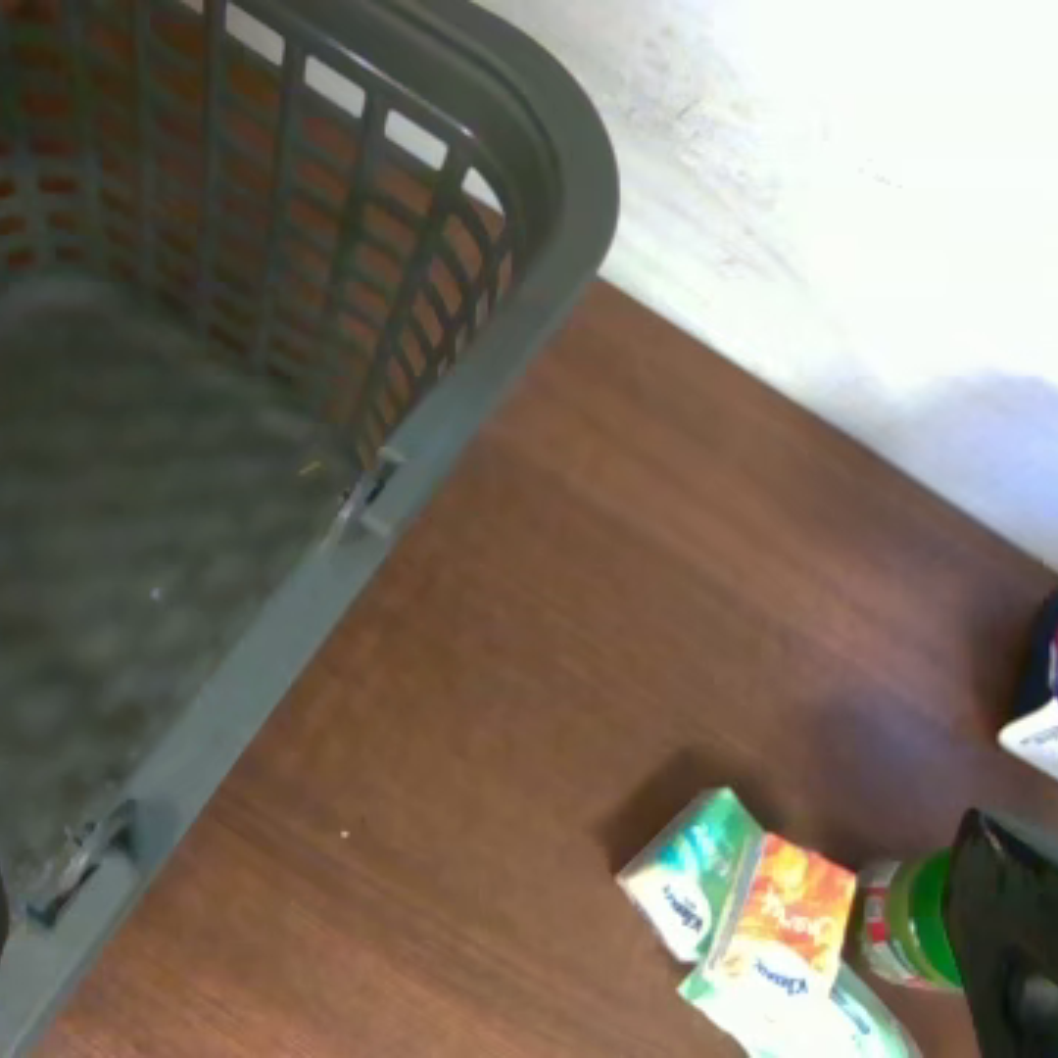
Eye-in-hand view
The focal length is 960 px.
If I'm looking through this camera, how far away is the green snack packet at (677, 880)? In millimeters, please. Answer: 473 mm
If I'm looking through this camera, how far away is the grey slatted plastic basket at (57, 292)? In millimeters, please. Answer: 503 mm
Before the grasp: does the green snack packet at (677, 880) fit within a 100 mm grip aperture? Answer yes or no. Answer: yes
Compute the real length of the green snack packet at (677, 880). In millimeters, please. Answer: 72 mm
